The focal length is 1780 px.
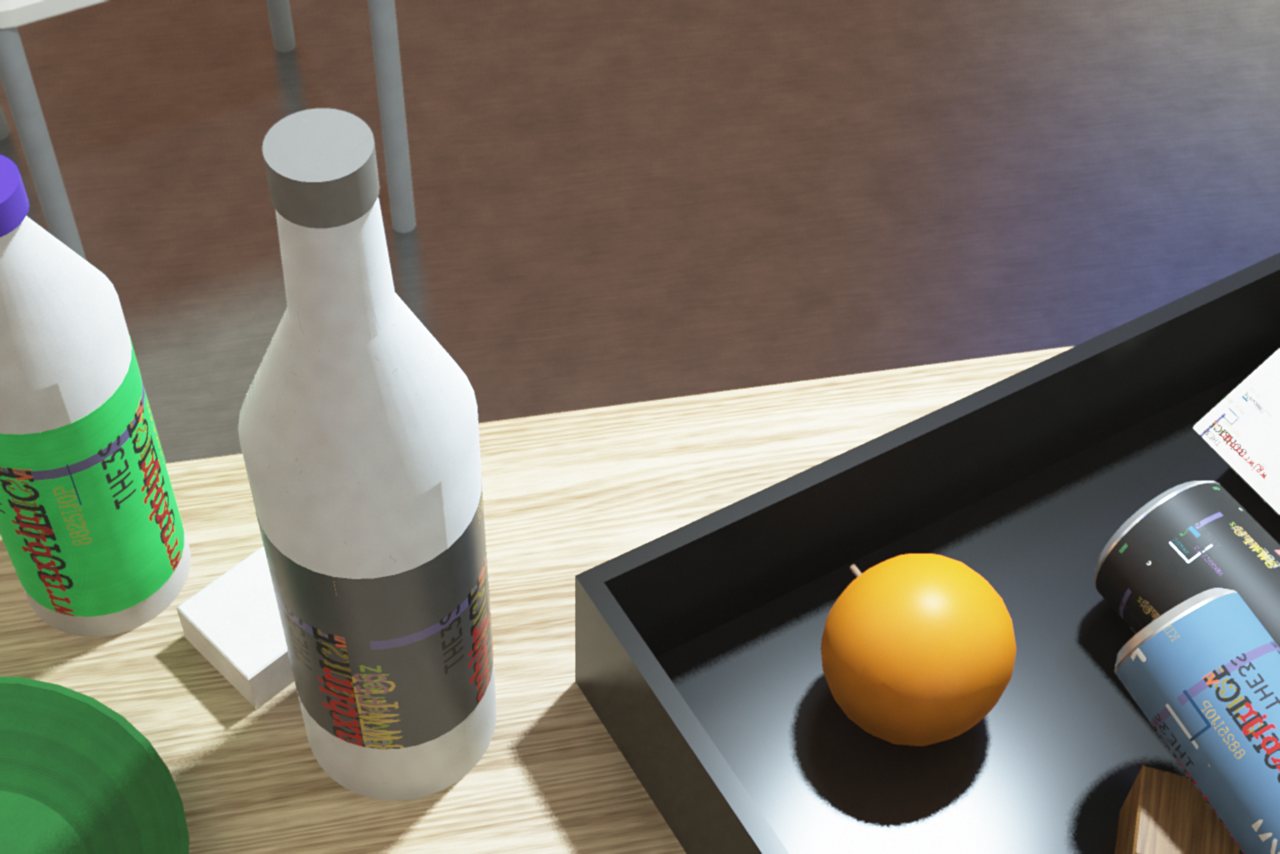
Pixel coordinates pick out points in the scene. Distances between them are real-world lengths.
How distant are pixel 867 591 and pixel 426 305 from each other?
1.425 metres

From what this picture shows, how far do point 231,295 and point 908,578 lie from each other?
150.5 cm

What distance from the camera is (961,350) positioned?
6.640ft

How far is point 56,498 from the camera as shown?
66.2cm

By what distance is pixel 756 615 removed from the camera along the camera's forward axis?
2.447ft

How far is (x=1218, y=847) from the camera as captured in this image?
64.2cm

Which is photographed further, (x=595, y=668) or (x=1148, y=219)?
(x=1148, y=219)

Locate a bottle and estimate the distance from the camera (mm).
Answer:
(367, 487), 544 mm

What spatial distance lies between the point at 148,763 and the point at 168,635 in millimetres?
77

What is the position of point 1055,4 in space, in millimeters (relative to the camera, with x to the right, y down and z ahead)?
(570, -579, 2440)

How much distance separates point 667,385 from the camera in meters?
1.978

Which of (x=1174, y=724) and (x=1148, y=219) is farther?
(x=1148, y=219)

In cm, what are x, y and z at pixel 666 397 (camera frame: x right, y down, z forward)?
(2.9, -3.3, 196.7)

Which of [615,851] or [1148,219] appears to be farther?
[1148,219]

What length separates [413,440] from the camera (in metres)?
0.544

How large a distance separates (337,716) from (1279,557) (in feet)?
1.203

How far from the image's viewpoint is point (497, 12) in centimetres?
239.5

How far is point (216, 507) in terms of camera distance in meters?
0.778
